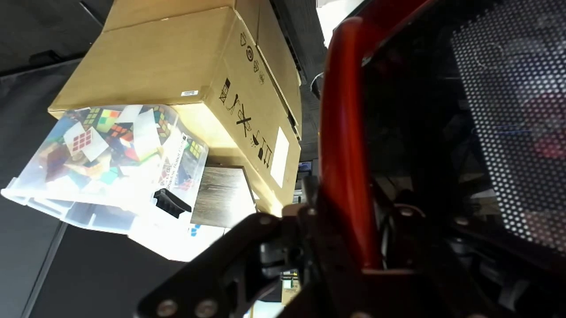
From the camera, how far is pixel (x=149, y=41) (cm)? 102.4
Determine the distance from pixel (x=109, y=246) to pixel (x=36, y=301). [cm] 29.6
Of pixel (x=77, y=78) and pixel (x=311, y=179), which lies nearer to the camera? pixel (x=311, y=179)
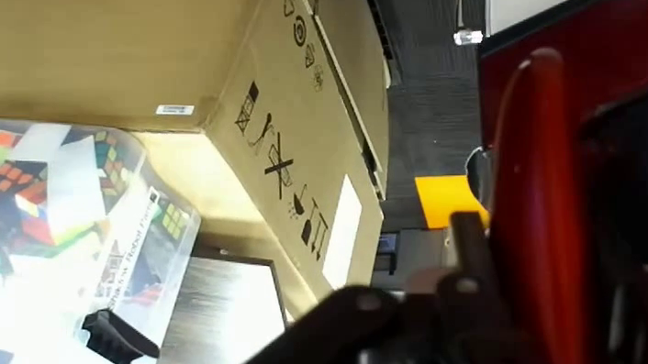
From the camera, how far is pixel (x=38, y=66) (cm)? 98.7
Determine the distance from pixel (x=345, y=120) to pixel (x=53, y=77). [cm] 52.9
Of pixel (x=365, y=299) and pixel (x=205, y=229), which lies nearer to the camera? pixel (x=365, y=299)
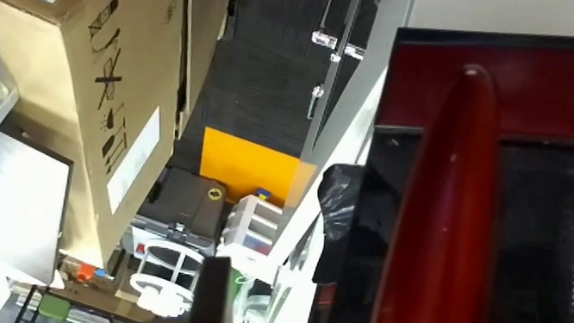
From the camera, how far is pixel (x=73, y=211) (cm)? 118.3
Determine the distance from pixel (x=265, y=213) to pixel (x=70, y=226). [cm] 155.7
